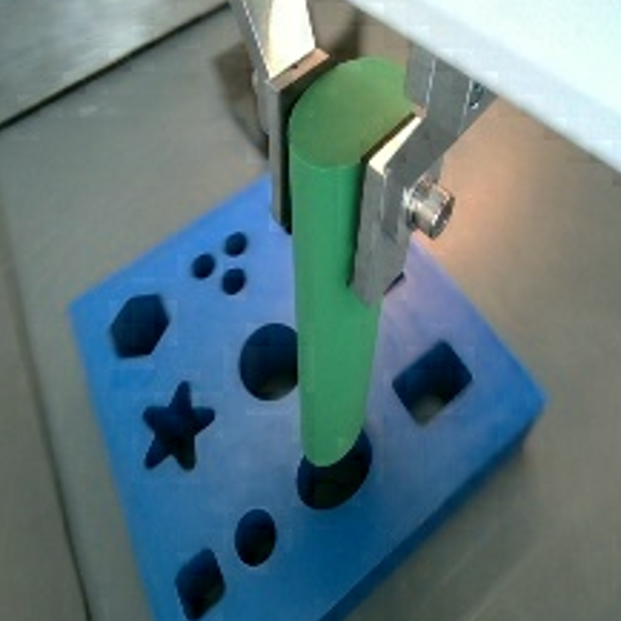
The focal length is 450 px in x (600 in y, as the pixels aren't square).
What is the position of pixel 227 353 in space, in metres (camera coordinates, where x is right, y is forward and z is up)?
(-0.054, 0.291, -0.021)

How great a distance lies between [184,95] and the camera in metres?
0.512

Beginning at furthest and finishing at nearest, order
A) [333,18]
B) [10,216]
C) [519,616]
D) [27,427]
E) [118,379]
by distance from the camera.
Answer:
[333,18] → [10,216] → [27,427] → [118,379] → [519,616]

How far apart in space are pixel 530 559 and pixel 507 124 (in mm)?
312

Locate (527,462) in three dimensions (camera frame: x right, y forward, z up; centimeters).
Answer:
(14.3, 29.2, -7.5)

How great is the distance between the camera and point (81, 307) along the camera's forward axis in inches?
12.56

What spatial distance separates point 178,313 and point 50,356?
13.8 centimetres

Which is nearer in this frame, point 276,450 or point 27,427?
point 276,450

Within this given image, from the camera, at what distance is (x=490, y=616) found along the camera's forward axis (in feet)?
0.832

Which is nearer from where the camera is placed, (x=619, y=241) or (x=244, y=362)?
(x=244, y=362)

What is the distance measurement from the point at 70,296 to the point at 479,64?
0.397 metres

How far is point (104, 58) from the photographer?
0.542 m

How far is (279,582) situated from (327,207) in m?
0.162

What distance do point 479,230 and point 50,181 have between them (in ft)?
1.402

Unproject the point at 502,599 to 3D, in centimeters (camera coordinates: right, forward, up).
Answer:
(11.2, 25.7, -12.7)

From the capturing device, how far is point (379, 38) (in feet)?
1.732

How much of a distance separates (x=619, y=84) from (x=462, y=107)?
0.098ft

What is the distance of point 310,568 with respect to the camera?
0.228m

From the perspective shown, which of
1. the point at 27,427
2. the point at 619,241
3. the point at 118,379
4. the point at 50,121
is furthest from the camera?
the point at 50,121

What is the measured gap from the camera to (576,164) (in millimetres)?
411

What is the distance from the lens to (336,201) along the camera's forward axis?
0.125 m

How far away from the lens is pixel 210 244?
1.102 feet
